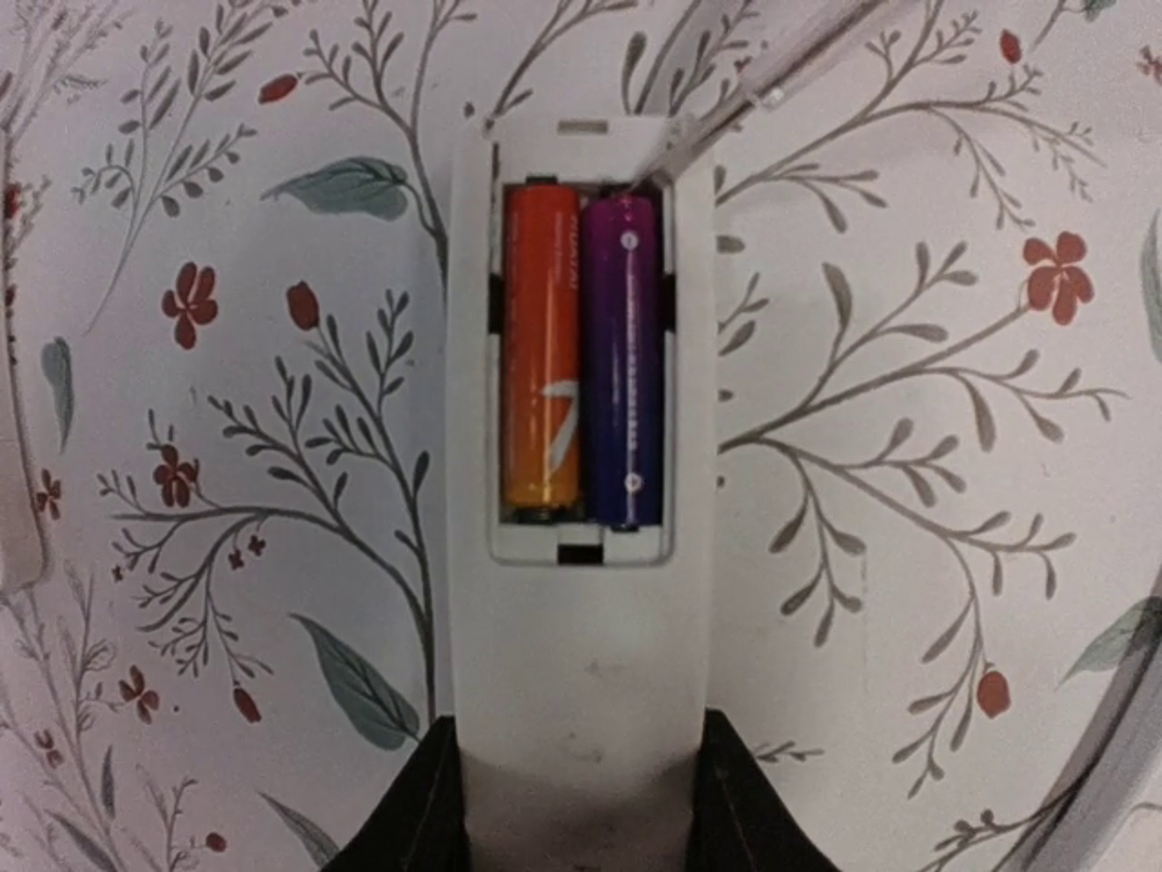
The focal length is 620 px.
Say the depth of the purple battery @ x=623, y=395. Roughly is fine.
~8 cm
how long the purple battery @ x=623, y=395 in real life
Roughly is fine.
~4 cm
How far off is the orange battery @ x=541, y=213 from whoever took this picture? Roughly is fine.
~8 cm
